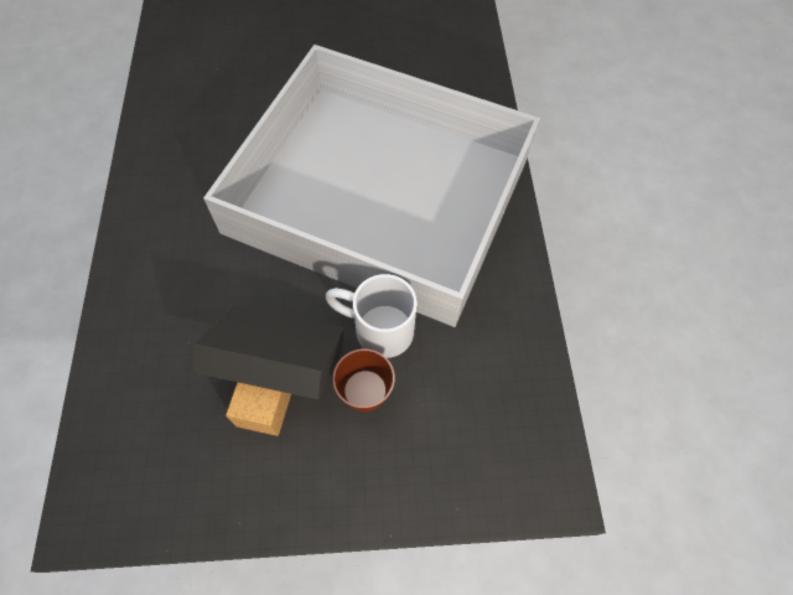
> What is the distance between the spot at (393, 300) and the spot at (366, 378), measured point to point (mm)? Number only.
95
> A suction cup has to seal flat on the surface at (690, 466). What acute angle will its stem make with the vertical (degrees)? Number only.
0
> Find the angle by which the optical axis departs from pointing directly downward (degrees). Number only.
27
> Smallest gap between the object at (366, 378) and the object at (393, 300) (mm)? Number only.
11
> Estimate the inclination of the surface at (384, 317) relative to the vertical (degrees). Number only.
90
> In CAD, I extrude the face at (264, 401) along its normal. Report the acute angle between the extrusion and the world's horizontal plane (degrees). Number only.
90
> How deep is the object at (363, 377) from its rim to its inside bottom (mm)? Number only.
43
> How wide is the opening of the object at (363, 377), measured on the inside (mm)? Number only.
60
